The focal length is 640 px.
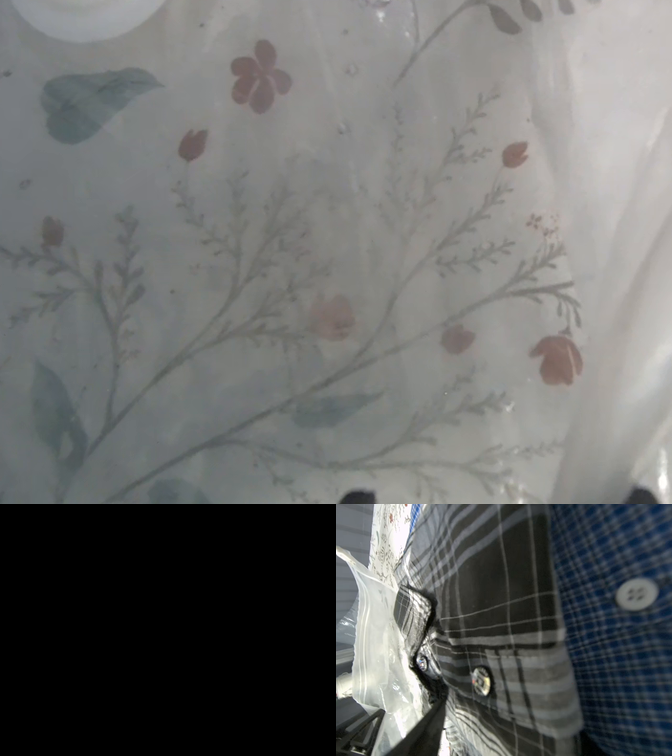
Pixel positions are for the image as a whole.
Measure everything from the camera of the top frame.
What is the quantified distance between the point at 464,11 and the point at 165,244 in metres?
0.094

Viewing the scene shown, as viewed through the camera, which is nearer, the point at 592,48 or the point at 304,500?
the point at 592,48

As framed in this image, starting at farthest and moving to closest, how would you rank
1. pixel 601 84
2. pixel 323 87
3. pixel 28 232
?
pixel 28 232 → pixel 323 87 → pixel 601 84

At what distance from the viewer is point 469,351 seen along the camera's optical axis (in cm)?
15.5

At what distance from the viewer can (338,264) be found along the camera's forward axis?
0.165 meters

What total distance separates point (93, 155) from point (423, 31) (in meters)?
0.091

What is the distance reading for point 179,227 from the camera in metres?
0.178

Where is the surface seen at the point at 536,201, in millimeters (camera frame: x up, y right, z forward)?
(11, 49, 150)

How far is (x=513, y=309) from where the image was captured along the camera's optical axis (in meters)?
0.152

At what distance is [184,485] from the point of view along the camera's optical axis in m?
0.177

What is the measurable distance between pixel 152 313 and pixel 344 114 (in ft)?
0.219

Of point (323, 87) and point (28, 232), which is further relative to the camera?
point (28, 232)

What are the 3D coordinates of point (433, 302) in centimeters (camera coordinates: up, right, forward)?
(-1.1, 2.5, 15.8)

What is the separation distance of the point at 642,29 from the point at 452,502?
116 millimetres

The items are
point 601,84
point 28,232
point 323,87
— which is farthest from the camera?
point 28,232

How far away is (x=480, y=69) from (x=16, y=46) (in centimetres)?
12.5

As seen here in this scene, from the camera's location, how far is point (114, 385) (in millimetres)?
182

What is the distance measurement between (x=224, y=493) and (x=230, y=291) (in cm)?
4.5

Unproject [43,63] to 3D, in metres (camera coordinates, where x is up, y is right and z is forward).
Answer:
(0.049, -0.075, 0.190)

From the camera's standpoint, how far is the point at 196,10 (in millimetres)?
177

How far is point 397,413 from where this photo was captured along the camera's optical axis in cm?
16.1

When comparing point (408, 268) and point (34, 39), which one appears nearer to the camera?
point (408, 268)

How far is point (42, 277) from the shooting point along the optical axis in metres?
0.189
